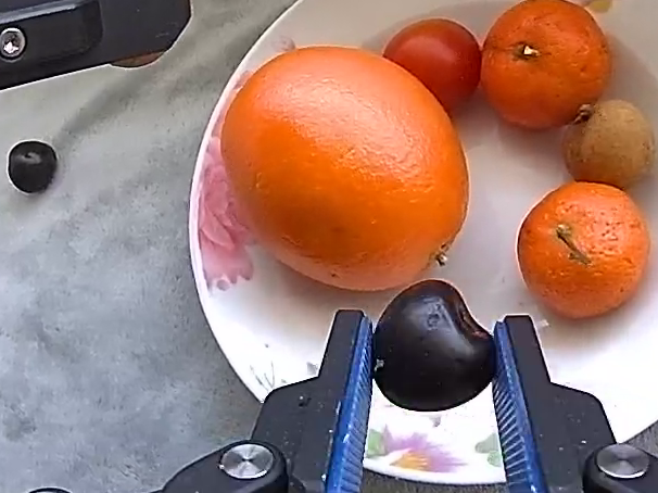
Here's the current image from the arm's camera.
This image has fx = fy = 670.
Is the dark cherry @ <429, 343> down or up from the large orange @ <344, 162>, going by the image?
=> down
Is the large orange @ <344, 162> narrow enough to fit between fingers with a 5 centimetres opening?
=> no
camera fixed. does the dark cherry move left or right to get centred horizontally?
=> left
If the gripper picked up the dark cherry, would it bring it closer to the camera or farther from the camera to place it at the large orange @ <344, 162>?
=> farther
